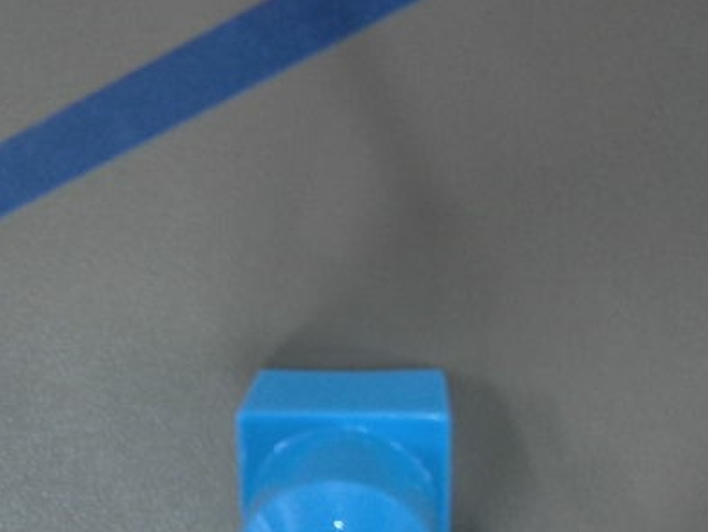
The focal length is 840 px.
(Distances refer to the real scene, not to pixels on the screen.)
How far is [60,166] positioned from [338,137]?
45 millimetres

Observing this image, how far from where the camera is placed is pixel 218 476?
0.489ft

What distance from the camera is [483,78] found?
5.12 inches

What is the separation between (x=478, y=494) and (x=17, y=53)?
105 millimetres

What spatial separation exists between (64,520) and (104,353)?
0.113 feet

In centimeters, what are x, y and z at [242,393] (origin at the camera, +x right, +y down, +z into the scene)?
(-1.9, 2.2, 14.5)

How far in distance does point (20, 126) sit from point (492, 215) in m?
0.076

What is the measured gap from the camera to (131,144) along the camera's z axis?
0.135 m

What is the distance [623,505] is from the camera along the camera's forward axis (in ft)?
0.482

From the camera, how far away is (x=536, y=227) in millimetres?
135

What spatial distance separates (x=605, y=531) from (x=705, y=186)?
0.062 m

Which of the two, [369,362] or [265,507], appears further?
[369,362]

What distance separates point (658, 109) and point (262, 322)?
2.79 inches

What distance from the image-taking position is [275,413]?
0.128 meters

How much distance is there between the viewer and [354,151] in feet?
0.438

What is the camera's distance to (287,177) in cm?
13.5

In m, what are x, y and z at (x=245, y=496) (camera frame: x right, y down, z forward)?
(-0.017, 0.036, 0.131)

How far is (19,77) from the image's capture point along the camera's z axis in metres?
0.133

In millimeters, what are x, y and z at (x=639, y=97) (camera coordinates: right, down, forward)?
(43, -25, 130)
